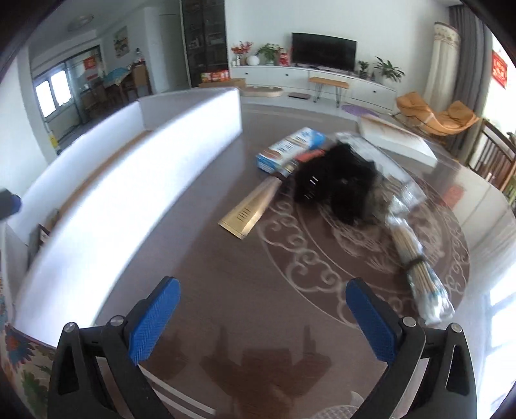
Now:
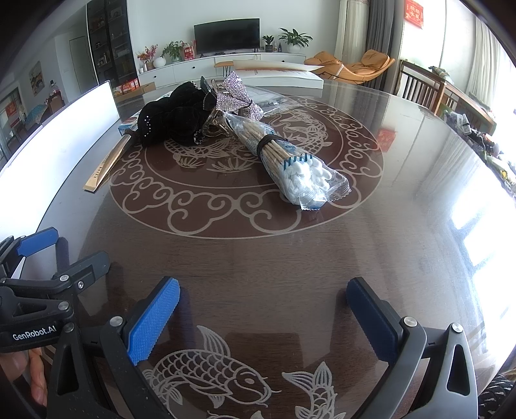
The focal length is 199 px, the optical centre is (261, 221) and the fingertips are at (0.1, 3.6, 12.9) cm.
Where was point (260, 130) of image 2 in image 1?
[414, 244]
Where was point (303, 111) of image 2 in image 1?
[427, 205]
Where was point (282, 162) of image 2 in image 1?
[428, 292]
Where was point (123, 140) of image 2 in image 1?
[271, 182]
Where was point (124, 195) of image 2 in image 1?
[286, 262]
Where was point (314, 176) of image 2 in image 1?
[441, 303]
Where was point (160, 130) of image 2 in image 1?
[321, 195]
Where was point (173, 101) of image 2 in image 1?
[337, 166]
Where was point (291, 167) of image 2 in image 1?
[433, 300]
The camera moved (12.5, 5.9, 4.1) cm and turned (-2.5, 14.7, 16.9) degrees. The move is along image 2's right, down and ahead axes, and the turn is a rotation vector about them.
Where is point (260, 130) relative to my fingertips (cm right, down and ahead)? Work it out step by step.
In image 1: (414, 244)
Lens distortion: too large to triangulate
Estimated depth: about 17.1 cm
Right of the camera: about -0.1 cm
Down from the camera: about -8.5 cm
Offset = (right, down, depth) - fingertips = (-0.1, -8.5, 17.1) - (0.1, 3.6, 12.9) = (-0.2, -12.1, 4.2) cm
Between the fingers? no
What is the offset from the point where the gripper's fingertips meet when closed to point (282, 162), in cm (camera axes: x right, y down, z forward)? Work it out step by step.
In image 1: (428, 292)
Lens distortion: too large to triangulate
Estimated depth: about 13.7 cm
Right of the camera = (x - centre x) * depth / focal length = (282 - 261) * 13.7 / 199 = 1.4 cm
Down from the camera = (y - centre y) * depth / focal length = (162 - 221) * 13.7 / 199 = -4.1 cm
Offset = (right, down, depth) - fingertips = (1.4, -4.1, 13.7) - (0.1, 3.6, 12.9) = (1.3, -7.7, 0.8) cm
Between the fingers? no
